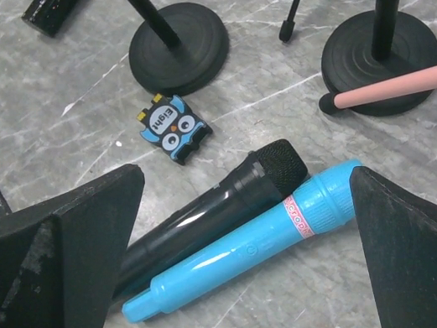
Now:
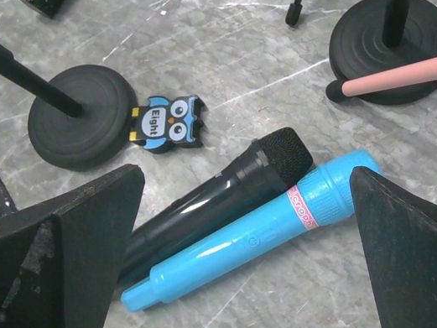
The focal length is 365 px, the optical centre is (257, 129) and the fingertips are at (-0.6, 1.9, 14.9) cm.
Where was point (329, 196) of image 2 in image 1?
[324, 204]
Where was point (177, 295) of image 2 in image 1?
[177, 305]
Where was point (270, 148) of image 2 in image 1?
[266, 159]
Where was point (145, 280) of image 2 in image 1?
[146, 291]
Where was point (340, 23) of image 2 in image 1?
[331, 38]
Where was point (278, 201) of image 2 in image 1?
[274, 211]
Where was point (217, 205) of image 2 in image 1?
[216, 216]
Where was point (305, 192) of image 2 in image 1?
[301, 201]
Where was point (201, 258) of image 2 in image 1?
[201, 268]
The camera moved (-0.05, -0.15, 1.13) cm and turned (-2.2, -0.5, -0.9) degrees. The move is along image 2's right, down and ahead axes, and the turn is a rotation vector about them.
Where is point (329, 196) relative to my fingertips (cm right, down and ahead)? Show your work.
Match in image 1: (324, 204)
Lens distortion: small
Corrected for the turn = (324, 204) rotated by (2.2, 0.5, 0.9) degrees = (326, 191)
Parallax in y = 191 − 196 = -5 px, too small to triangulate
Estimated depth ≈ 26.7 cm
Right of the camera = (x − centre x) × depth / focal length = (329 − 257) × 26.7 / 365 = 5.3 cm
Down from the camera = (y − centre y) × depth / focal length = (196 − 129) × 26.7 / 365 = 4.9 cm
From the fingertips = (right, down, depth) − fingertips = (5.3, 4.9, 26.7) − (-0.6, 1.9, 14.9) = (5.9, 3.0, 11.8) cm
Between the fingers? no
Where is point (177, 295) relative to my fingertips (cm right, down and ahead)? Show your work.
Match in image 1: (177, 305)
Lens distortion: small
Corrected for the turn = (177, 305) rotated by (2.2, 0.5, 0.9) degrees = (179, 287)
Parallax in y = 287 − 295 = -8 px, too small to triangulate
Estimated depth ≈ 29.0 cm
Right of the camera = (x − centre x) × depth / focal length = (177 − 257) × 29.0 / 365 = -6.4 cm
Down from the camera = (y − centre y) × depth / focal length = (295 − 129) × 29.0 / 365 = 13.2 cm
From the fingertips = (right, down, depth) − fingertips = (-6.4, 13.2, 29.0) − (-0.6, 1.9, 14.9) = (-5.8, 11.3, 14.1) cm
Between the fingers? no
